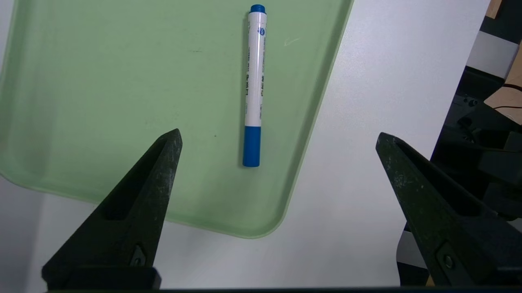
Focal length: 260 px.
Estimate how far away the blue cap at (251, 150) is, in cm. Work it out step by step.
True size ≈ 3.8 cm
Edge pixels: (251, 167), (252, 126)
Apparent size = √((252 - 251)² + (167 - 126)²) = 41 px
Depth = focal length × true size / apparent size = 260 × 3.8 / 41 = 24.1 cm
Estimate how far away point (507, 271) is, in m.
0.062
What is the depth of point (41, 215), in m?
0.251
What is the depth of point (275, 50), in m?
0.248
